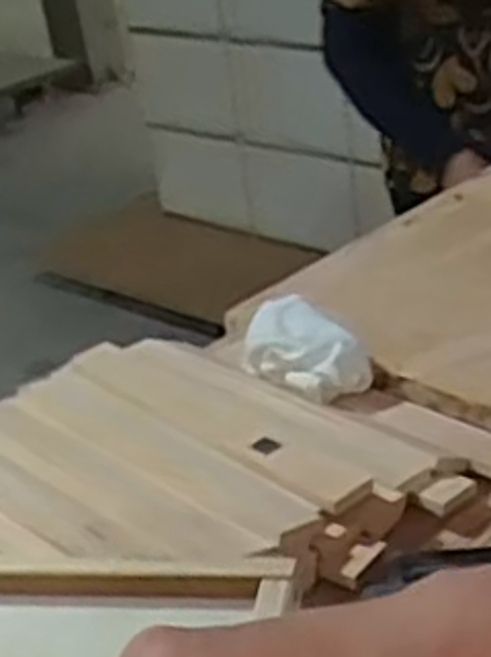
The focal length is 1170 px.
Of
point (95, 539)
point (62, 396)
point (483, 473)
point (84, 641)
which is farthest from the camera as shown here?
point (62, 396)

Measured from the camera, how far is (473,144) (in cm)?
159.4

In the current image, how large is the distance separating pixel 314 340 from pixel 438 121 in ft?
2.23

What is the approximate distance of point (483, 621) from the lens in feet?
1.00

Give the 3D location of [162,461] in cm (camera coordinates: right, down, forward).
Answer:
(-6.5, 10.5, 93.1)

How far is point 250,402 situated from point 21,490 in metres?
0.21

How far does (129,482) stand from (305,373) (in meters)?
0.19

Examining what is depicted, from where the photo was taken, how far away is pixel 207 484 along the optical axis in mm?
895

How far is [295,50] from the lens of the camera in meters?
2.64

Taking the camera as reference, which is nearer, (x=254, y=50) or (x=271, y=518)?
(x=271, y=518)

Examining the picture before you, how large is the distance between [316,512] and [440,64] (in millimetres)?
898

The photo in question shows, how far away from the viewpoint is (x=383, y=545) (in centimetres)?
84.0

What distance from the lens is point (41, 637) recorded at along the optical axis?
0.46 meters

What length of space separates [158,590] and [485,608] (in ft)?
0.59

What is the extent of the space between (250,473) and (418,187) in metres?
0.85

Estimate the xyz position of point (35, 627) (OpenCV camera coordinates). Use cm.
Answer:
(-8.2, 11.7, 46.0)

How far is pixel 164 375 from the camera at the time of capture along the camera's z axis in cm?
104.9

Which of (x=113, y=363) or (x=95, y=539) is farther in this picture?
(x=113, y=363)

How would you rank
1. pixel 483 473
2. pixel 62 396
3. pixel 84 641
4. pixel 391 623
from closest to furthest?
pixel 391 623 < pixel 84 641 < pixel 483 473 < pixel 62 396

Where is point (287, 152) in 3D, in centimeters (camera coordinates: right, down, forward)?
(10.4, -43.0, 288.0)

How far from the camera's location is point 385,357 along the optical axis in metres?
1.03

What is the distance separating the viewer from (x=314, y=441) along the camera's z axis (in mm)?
934
